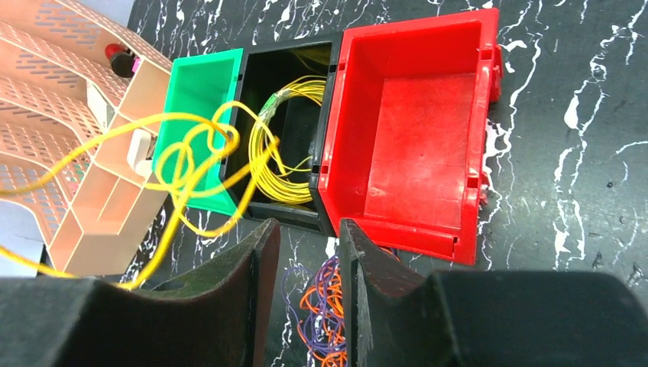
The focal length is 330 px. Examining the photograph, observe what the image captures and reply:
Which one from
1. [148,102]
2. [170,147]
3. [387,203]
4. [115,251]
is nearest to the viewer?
[387,203]

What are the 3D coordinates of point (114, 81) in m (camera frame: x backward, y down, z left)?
(-0.567, -0.182, 0.364)

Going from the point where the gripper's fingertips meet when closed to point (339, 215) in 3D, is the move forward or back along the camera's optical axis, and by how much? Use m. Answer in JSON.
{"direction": "forward", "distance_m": 0.141}

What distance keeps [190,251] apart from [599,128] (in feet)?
1.529

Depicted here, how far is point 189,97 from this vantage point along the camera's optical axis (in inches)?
16.54

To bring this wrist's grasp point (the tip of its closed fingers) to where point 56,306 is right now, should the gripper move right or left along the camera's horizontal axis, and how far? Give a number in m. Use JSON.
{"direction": "left", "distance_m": 0.019}

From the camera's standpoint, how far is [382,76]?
331 mm

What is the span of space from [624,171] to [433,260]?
0.504ft

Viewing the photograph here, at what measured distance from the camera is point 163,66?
45.1 cm

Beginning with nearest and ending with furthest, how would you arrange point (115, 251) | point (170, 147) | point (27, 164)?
1. point (170, 147)
2. point (115, 251)
3. point (27, 164)

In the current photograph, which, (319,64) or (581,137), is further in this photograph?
(319,64)

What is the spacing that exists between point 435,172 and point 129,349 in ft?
0.954

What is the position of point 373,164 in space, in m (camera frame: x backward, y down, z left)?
(-0.332, -0.022, -0.049)

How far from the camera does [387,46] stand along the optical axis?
10.99 inches

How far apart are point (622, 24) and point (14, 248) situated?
0.944 metres

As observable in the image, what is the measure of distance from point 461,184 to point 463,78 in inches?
3.86

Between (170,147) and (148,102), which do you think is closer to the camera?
(170,147)

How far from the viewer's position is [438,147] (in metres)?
0.304

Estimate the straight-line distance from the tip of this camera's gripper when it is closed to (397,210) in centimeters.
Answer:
18.2

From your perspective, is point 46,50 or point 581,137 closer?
point 581,137

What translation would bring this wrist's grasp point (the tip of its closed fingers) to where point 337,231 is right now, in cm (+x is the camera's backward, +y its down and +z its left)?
(-15.2, 2.3, -1.9)

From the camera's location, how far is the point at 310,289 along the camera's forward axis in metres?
0.351

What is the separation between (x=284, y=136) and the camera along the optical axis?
0.397 meters

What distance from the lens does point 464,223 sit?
0.226 meters

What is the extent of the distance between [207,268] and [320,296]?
26.9 cm

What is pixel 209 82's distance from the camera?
435 millimetres

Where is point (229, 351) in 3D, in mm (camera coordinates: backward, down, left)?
(-77, 38, 22)
